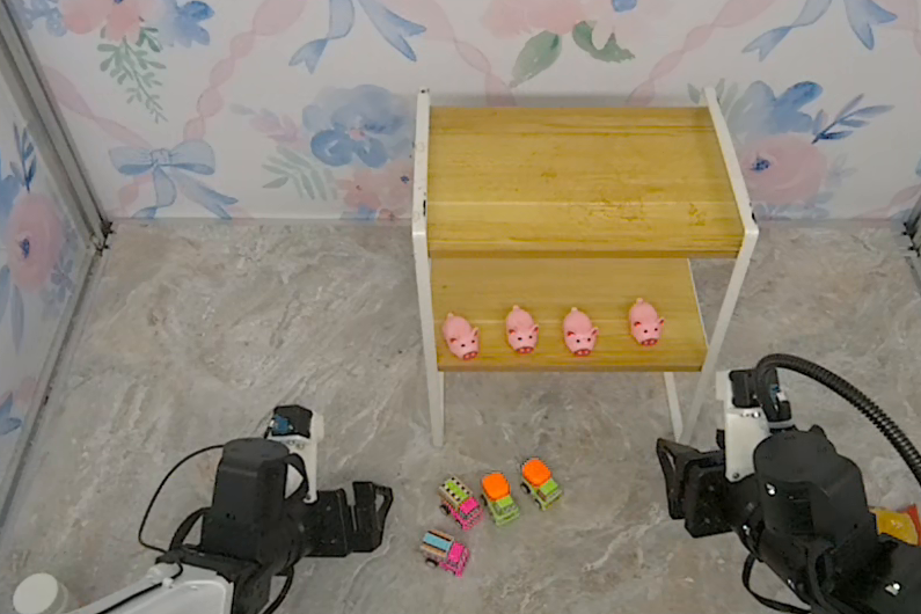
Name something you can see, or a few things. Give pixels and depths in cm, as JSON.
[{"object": "orange yellow toy truck", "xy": [536, 482], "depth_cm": 94.6}, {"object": "white wood two-tier shelf", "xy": [548, 238], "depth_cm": 76.2}, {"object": "orange green toy truck", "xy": [496, 492], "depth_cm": 93.6}, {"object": "pink green toy truck", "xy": [458, 502], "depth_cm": 93.0}]
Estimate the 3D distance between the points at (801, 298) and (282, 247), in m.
0.70
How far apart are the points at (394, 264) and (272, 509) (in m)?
0.50
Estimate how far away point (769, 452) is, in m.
0.62
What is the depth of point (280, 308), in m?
1.14
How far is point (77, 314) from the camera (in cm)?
118.8
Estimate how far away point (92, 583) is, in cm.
90.5
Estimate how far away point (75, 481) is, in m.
0.98
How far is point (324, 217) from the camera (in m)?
1.25
